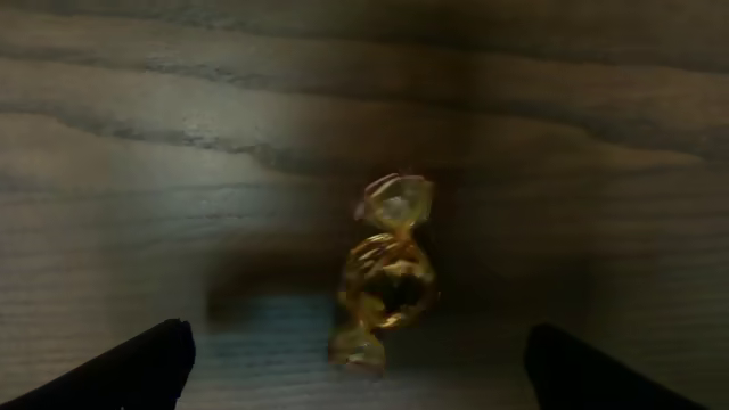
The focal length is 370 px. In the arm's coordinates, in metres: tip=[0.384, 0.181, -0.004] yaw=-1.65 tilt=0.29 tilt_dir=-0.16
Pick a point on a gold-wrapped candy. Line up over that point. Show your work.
Gold-wrapped candy: at (388, 290)
Going straight down, the gripper lands at: (363, 323)
Offset right in the picture ≈ 0.006 m
Offset up in the picture ≈ 0.010 m
Picture right, in the arm's axes = (cos(yaw), sin(yaw)) = (cos(-1.65), sin(-1.65)) = (-0.079, -0.997)
Picture up, in the arm's axes = (-sin(yaw), cos(yaw)) = (0.997, -0.079)
Move = offset right × picture right + offset up × picture up = 0.006 × (-0.079, -0.997) + 0.010 × (0.997, -0.079) = (0.009, -0.007) m
Target = tip + move = (0.384, 0.181) + (0.009, -0.007) = (0.393, 0.174) m
Length of the move = √(0.009² + (-0.007)²) = 0.011 m
Already lined up (within 0.02 m)? 0.011 < 0.02, so yes
